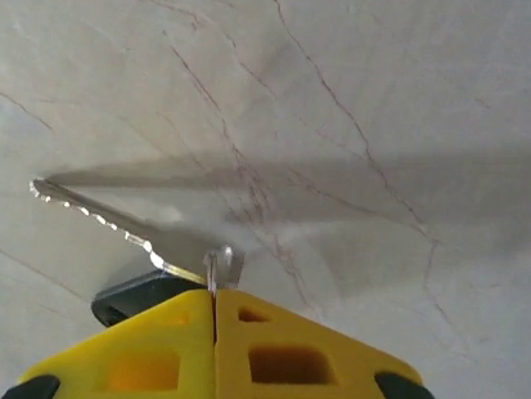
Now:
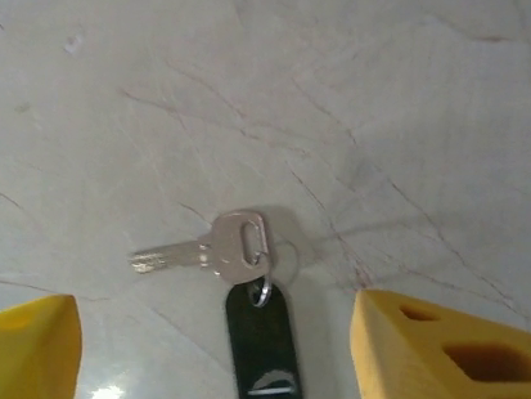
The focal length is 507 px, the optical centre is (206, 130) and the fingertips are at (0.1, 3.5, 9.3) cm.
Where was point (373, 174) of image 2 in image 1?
[298, 64]
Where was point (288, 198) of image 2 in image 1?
[165, 90]
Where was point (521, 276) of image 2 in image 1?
[445, 200]
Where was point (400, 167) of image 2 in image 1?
[339, 57]
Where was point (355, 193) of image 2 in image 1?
[266, 90]
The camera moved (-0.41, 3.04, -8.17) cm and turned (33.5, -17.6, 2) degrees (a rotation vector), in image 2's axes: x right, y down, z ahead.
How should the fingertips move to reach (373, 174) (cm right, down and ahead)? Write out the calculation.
In image 1: (298, 64)
Lens distortion: small
Without the rotation = (298, 64) rotated by (-33.5, 17.6, -2) degrees = (503, 385)
Disparity in y = 385 - 174 = 211 px
Pixels from centre = 385 - 130 = 255 px
Depth = (focal length × move down - pixels from centre × move ahead) / disparity = (507 × 3.04 - 255 × (-8.17)) / 211 = (1541.28 - (-2083.35)) / 211 = 3624.63 / 211 = 17.2 cm
Right of the camera = (x - centre x) × depth / focal length = (373 - 206) × 17.2 / 507 = 5.7 cm
Down from the camera = (y - centre y) × depth / focal length = (174 - 130) × 17.2 / 507 = 1.5 cm
Offset = (right, down, depth) - fingertips = (5.7, 1.5, 17.2) - (0.1, 3.5, 9.3) = (5.6, -2.0, 7.9) cm
Is that point where the fingertips would close? no
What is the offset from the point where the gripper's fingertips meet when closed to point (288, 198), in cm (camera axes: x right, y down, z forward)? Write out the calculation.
In image 1: (165, 90)
Lens distortion: small
Without the rotation = (165, 90) rotated by (-33.5, 17.6, -2) degrees = (338, 415)
Disparity in y = 415 - 198 = 217 px
Pixels from centre = 415 - 130 = 285 px
Depth = (focal length × move down - pixels from centre × move ahead) / disparity = (507 × 3.04 - 285 × (-8.17)) / 217 = (1541.28 - (-2328.45)) / 217 = 3869.73 / 217 = 17.8 cm
Right of the camera = (x - centre x) × depth / focal length = (288 - 206) × 17.8 / 507 = 2.9 cm
Down from the camera = (y - centre y) × depth / focal length = (198 - 130) × 17.8 / 507 = 2.4 cm
Offset = (right, down, depth) - fingertips = (2.9, 2.4, 17.8) - (0.1, 3.5, 9.3) = (2.8, -1.1, 8.5) cm
Is that point where the fingertips would close? no
